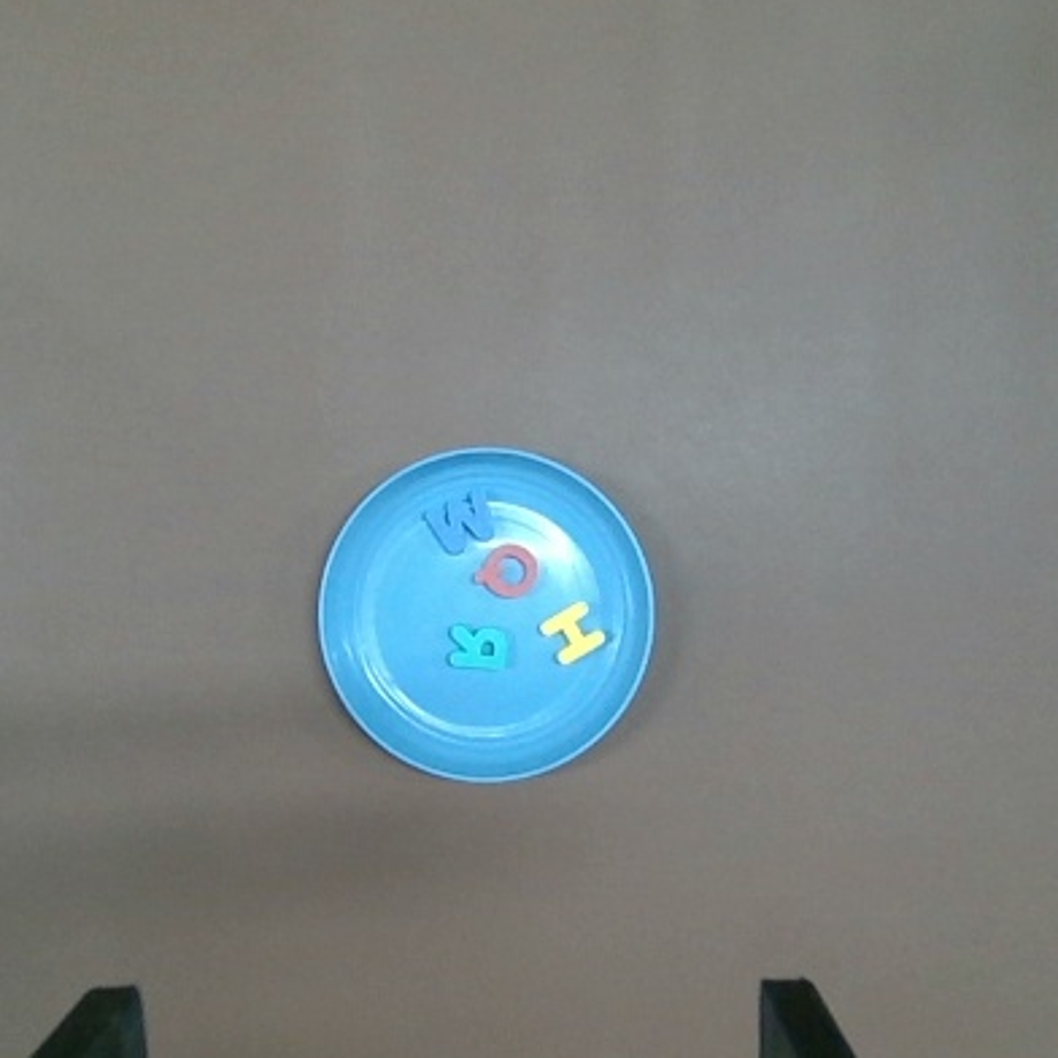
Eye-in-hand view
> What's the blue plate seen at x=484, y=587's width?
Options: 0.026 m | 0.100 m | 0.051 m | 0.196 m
0.196 m
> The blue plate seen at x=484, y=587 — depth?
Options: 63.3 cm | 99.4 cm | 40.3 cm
63.3 cm
